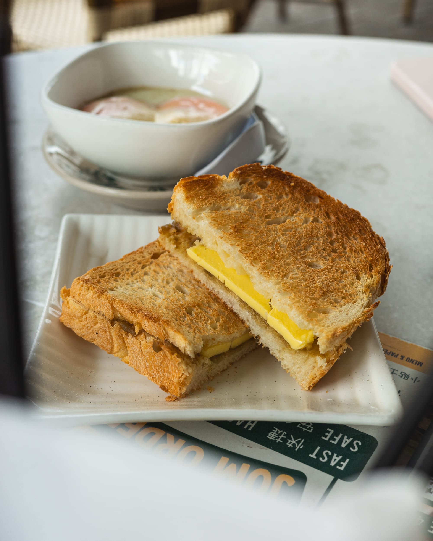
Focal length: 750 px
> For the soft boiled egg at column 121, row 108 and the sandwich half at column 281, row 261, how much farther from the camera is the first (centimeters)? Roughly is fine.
8 centimetres, approximately.
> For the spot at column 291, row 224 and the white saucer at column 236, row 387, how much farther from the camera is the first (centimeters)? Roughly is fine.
6 centimetres, approximately.
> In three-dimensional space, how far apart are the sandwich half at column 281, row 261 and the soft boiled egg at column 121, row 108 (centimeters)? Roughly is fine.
That's roughly 16 centimetres.
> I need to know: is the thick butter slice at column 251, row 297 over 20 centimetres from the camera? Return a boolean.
true
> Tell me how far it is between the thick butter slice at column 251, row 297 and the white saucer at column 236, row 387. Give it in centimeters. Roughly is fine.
They're about 5 centimetres apart.
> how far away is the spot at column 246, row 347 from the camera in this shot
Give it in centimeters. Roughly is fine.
That's 38 centimetres.
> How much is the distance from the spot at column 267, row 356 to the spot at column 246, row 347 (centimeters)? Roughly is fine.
Roughly 1 centimetre.
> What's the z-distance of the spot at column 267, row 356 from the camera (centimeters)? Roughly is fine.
Somewhere near 38 centimetres.
